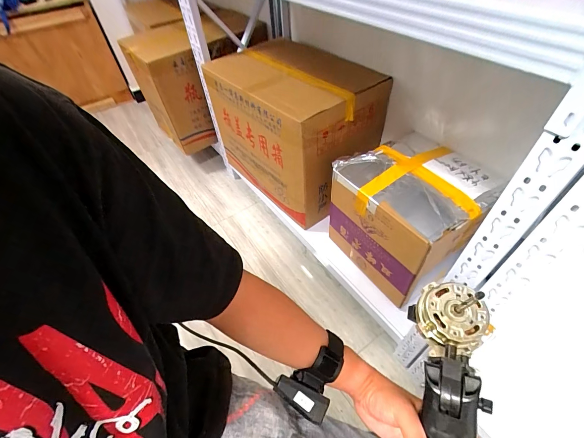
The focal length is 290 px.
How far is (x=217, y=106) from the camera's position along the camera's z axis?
1.170 meters

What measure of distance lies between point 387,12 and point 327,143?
1.577ft

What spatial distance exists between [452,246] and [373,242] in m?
0.203

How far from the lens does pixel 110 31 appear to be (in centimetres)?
185.4

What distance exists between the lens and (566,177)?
1.110 feet

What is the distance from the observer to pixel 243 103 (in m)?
0.980

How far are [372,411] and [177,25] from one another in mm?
1860

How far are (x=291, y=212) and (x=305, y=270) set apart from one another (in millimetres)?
256

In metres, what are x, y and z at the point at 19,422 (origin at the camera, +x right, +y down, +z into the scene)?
(-0.153, 0.115, 0.164)

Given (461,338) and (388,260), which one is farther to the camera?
(388,260)

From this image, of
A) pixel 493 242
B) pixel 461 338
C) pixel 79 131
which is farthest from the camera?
pixel 493 242

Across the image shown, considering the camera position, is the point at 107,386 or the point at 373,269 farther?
the point at 373,269

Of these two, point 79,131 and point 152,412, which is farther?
point 152,412

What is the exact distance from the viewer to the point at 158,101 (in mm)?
1342

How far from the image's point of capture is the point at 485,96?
846 mm

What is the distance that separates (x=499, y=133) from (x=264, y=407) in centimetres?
86.9

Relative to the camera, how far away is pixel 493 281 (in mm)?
480

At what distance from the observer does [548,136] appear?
1.097 ft

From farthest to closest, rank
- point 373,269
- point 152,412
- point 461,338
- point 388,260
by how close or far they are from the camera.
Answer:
point 373,269 → point 388,260 → point 461,338 → point 152,412

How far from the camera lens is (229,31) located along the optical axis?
3.797 ft

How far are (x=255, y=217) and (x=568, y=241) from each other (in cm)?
117.3

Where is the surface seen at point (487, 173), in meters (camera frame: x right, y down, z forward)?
(0.544, -0.128, 0.808)

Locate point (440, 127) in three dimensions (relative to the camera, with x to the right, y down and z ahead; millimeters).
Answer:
(486, -298, 948)
